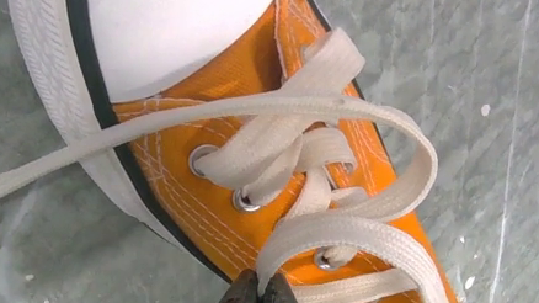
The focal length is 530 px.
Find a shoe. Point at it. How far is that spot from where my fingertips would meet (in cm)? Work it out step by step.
Where the fingertips would meet: at (264, 280), depth ≈ 14.9 cm
Shoe: at (163, 10), depth ≈ 12.9 cm
Ahead = object depth - fingertip depth = 12.9 - 14.9 = -2.0 cm
Right of the fingertips ≈ -2.4 cm
Down from the fingertips ≈ -6.8 cm
Straight-line distance = sqrt(ahead^2 + right^2 + down^2) = sqrt((-2.0)^2 + (-2.4)^2 + (-6.8)^2) = 7.5 cm
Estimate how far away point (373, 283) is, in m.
0.157
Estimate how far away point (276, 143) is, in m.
0.134
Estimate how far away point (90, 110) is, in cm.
13.1
